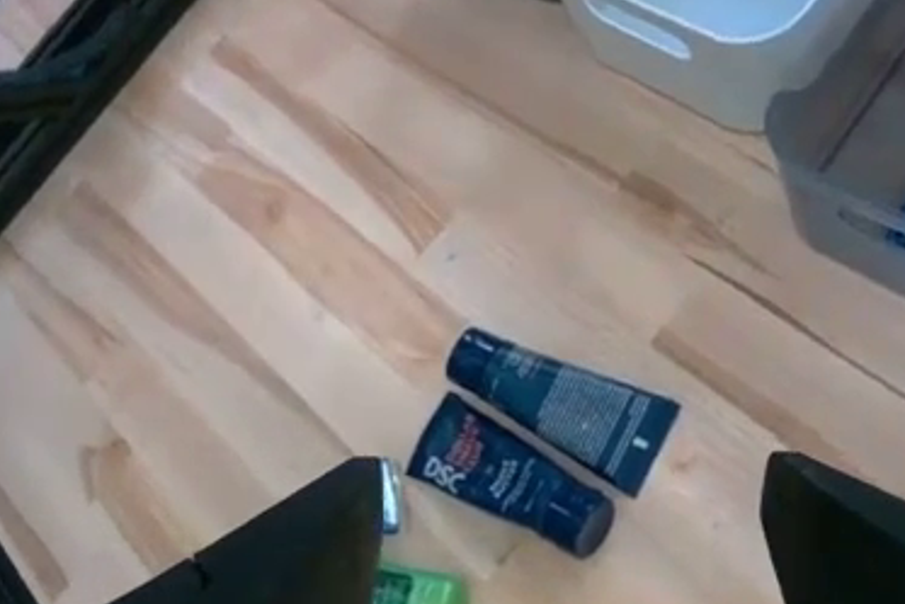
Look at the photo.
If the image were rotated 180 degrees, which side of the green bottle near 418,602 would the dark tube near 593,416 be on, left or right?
Left

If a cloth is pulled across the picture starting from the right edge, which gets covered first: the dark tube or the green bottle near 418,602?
The dark tube

